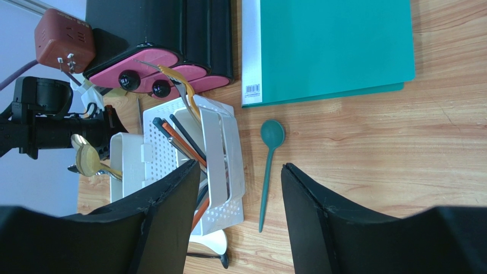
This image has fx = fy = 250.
Does the end effector need a leftward or rightward shift to align with the teal spoon?

Right for the teal spoon.

What distance along the pointing axis separates the jaws from the teal spoon in meters?

0.16 meters forward.

